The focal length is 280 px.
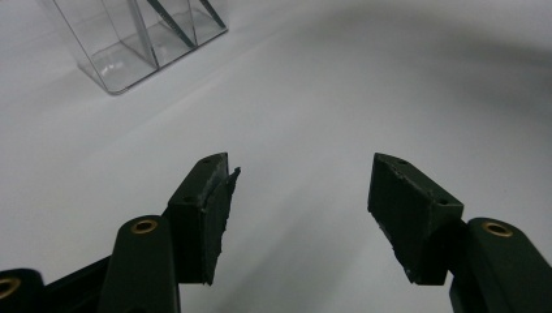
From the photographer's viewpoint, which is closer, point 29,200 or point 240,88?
point 29,200

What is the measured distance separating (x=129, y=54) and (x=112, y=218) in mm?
122

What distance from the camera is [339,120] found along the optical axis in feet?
0.736

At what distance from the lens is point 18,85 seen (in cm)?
22.4

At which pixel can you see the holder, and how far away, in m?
(139, 39), 0.211 m

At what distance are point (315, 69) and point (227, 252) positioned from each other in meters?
0.174

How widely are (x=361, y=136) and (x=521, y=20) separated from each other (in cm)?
28.0

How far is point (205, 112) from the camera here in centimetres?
22.0

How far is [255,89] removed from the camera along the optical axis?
23.7 centimetres

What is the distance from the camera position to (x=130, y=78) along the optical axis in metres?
0.225

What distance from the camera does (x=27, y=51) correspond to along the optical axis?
0.245m

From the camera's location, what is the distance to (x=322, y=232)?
174 mm

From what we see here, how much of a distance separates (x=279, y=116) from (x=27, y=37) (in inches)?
9.59

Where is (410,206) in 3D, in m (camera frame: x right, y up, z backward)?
(0.038, -0.014, -0.079)

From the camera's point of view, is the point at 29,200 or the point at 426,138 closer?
the point at 29,200

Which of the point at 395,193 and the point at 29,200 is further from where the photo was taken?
the point at 29,200

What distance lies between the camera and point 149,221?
6.9cm

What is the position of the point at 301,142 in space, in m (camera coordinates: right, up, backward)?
(0.019, 0.010, -0.210)
